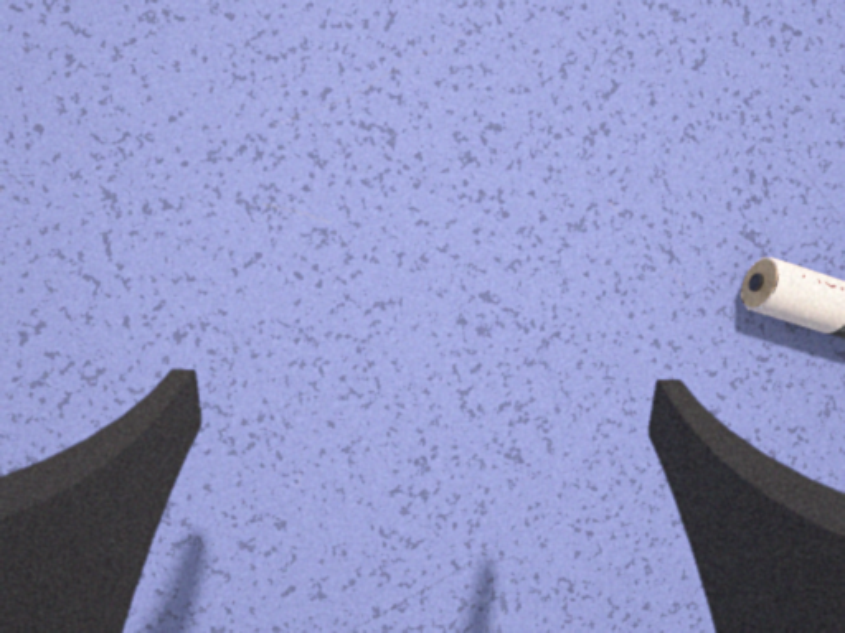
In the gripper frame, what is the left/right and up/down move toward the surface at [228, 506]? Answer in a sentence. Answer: Aligning the claw with the surface at [228, 506] in the gripper's own frame takes 47 mm left and 57 mm down.
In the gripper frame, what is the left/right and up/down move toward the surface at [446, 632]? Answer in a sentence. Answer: Aligning the claw with the surface at [446, 632] in the gripper's own frame takes 5 mm right and 95 mm down.
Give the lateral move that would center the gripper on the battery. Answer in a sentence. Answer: Relative to the jaws, the side-to-side position of the battery is 92 mm right.
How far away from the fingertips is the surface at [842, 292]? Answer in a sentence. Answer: From the fingertips, the distance to the surface at [842, 292] comes to 134 mm.
